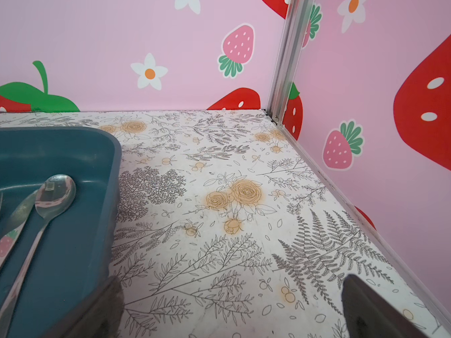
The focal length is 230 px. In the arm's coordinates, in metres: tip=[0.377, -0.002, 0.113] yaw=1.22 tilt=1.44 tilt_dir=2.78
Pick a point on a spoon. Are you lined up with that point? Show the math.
Spoon: at (56, 192)
Going straight down, the gripper lands: below the picture
Error right in the picture ≈ -0.170 m
Error up in the picture ≈ 0.124 m
Picture right, in the arm's axes = (cos(yaw), sin(yaw)) = (cos(1.22), sin(1.22)) = (0.344, 0.939)
Picture up, in the arm's axes = (-sin(yaw), cos(yaw)) = (-0.939, 0.344)
Move = error right × picture right + error up × picture up = -0.170 × (0.344, 0.939) + 0.124 × (-0.939, 0.344) = (-0.175, -0.117) m
Target = tip + move = (0.377, -0.002) + (-0.175, -0.117) = (0.202, -0.119) m
Distance to move = √((-0.175)² + (-0.117)²) = 0.211 m
Lined up (within 0.02 m)? 0.211 ≥ 0.02, so no
